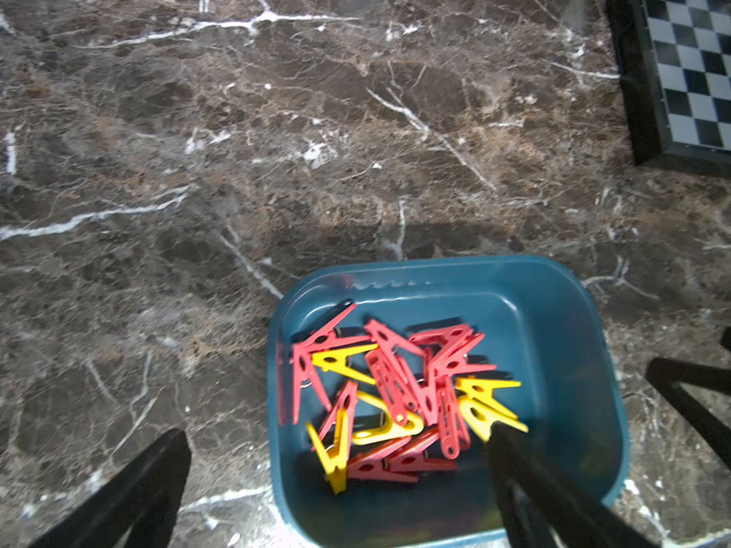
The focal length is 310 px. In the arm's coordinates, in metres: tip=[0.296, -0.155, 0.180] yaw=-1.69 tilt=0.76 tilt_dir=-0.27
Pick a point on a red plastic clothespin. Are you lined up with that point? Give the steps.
Red plastic clothespin: at (346, 398)
Where the gripper would land if lowered vertically: (306, 390)
Offset right in the picture ≈ 0.032 m
Offset up in the picture ≈ -0.006 m
Picture right, in the arm's axes = (cos(yaw), sin(yaw)) = (cos(-1.69), sin(-1.69)) = (-0.119, -0.993)
Picture up, in the arm's axes = (-sin(yaw), cos(yaw)) = (0.993, -0.119)
Move = offset right × picture right + offset up × picture up = 0.032 × (-0.119, -0.993) + (-0.006) × (0.993, -0.119) = (-0.010, -0.031) m
Target = tip + move = (0.296, -0.155) + (-0.010, -0.031) = (0.286, -0.186) m
Length of the move = √((-0.010)² + (-0.031)²) = 0.033 m
Lined up (within 0.02 m)? 0.033 ≥ 0.02, so no
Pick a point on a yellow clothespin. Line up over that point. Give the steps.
Yellow clothespin: at (389, 430)
Where the gripper would land if lowered vertically: (306, 390)
Offset right in the picture ≈ 0.065 m
Offset up in the picture ≈ -0.028 m
Picture right, in the arm's axes = (cos(yaw), sin(yaw)) = (cos(-1.69), sin(-1.69)) = (-0.119, -0.993)
Picture up, in the arm's axes = (-sin(yaw), cos(yaw)) = (0.993, -0.119)
Move = offset right × picture right + offset up × picture up = 0.065 × (-0.119, -0.993) + (-0.028) × (0.993, -0.119) = (-0.036, -0.061) m
Target = tip + move = (0.296, -0.155) + (-0.036, -0.061) = (0.260, -0.216) m
Length of the move = √((-0.036)² + (-0.061)²) = 0.071 m
Lined up before the move (within 0.02 m)? 0.071 ≥ 0.02, so no
